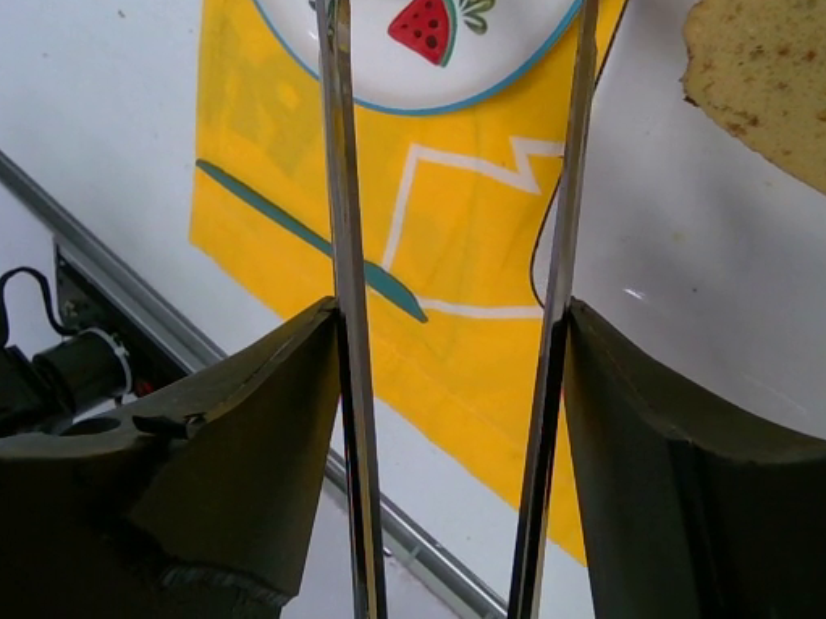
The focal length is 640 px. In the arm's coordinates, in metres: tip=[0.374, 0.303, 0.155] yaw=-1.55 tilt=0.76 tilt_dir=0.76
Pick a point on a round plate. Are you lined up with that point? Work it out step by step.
Round plate: pixel (503, 16)
Where the gripper would land if lowered straight down: (633, 193)
Offset right in the picture ~ -0.060 m
Offset up in the picture ~ 0.064 m
Picture right, in the arm's axes = (cos(yaw), sin(yaw)) = (cos(-1.55), sin(-1.55)) = (0.021, -1.000)
Picture up, in the arm's axes = (-sin(yaw), cos(yaw)) = (1.000, 0.021)
Move = offset right * picture right + offset up * picture up = -0.060 * (0.021, -1.000) + 0.064 * (1.000, 0.021) = (0.063, 0.061) m
Target = tip + move = (0.374, 0.303) + (0.063, 0.061) = (0.437, 0.364) m
Length of the move = sqrt(0.063**2 + 0.061**2) = 0.088 m
Lined up (within 0.02 m)? 0.088 >= 0.02, so no
